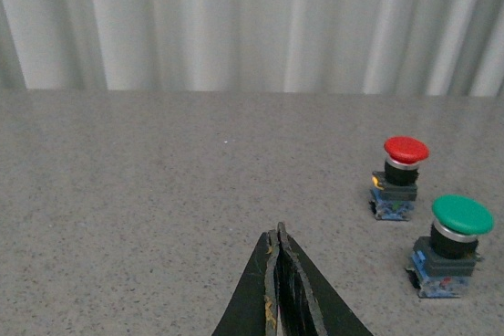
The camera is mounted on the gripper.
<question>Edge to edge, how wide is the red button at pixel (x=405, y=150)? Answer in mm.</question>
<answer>36 millimetres.</answer>
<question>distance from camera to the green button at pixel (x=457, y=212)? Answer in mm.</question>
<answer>244 millimetres.</answer>
